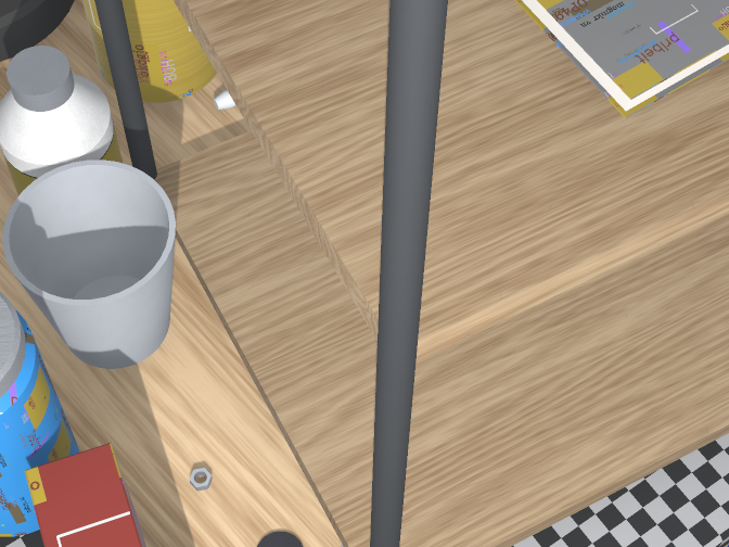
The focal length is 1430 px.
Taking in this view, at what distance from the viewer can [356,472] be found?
702 millimetres

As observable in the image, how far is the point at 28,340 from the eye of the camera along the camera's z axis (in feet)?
1.990

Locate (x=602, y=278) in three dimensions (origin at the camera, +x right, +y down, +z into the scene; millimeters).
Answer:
(126, 3, 759)

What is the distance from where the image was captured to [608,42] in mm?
492

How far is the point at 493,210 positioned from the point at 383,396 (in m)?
0.071

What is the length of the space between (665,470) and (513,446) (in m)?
0.079

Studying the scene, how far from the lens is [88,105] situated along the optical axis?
70.8cm

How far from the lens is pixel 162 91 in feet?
2.678

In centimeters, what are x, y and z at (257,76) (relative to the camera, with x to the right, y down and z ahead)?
(-3.7, -6.8, 49.8)

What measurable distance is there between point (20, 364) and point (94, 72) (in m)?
0.296

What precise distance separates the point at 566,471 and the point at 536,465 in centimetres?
1.5

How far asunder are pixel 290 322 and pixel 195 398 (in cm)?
6.2

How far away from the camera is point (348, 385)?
28.57 inches

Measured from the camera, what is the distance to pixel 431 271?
1.507ft

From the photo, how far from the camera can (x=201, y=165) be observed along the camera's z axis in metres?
0.793

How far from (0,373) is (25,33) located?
0.316 m

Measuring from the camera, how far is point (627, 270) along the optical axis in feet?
2.498

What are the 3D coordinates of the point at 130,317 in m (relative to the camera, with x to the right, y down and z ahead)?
(-0.112, 0.021, 0.690)
